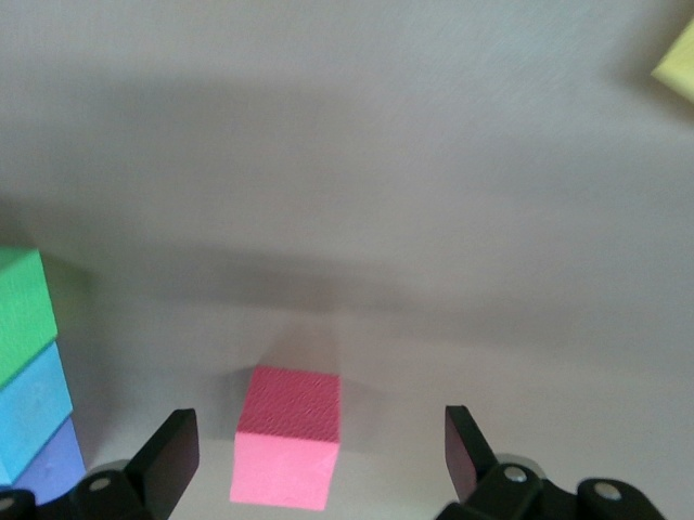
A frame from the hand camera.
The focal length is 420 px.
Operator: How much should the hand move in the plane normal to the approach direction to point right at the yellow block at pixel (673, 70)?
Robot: right 6.8 in / up 5.9 in
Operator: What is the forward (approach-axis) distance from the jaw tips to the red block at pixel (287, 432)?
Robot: around 2.6 in
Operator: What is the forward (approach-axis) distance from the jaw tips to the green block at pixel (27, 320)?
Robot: around 3.3 in
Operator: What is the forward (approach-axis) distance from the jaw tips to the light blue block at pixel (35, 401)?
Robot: around 3.6 in
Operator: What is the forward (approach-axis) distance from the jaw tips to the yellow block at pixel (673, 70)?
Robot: around 2.4 in
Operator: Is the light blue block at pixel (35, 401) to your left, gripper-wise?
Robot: yep
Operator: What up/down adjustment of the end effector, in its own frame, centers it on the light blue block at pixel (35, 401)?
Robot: down 1.5 in
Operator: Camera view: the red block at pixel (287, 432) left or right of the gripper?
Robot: left
